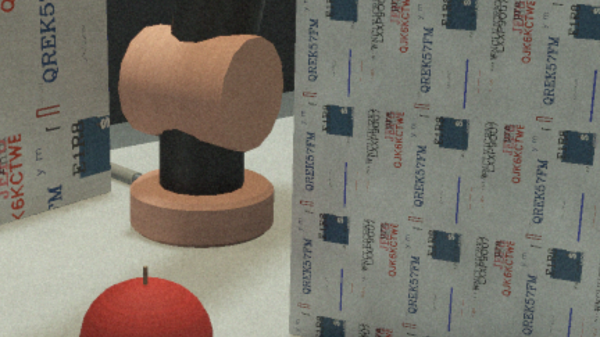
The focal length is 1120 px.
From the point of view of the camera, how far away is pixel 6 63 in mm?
851

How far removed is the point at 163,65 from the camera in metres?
0.827

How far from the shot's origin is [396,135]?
2.098 ft

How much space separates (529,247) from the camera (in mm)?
628

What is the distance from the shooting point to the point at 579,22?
0.587m

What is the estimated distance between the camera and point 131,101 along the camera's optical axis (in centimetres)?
84.6

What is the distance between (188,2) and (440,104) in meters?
0.282

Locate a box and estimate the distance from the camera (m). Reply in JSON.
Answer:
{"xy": [478, 111], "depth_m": 0.618}

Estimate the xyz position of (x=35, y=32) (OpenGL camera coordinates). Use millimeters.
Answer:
(-208, 107, -868)

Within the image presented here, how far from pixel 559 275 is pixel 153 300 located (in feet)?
0.732

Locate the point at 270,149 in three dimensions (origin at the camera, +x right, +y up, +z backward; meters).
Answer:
(-0.030, 0.019, -1.113)

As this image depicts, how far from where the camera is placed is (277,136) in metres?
1.160

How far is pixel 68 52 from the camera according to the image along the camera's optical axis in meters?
0.899

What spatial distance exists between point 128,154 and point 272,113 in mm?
262
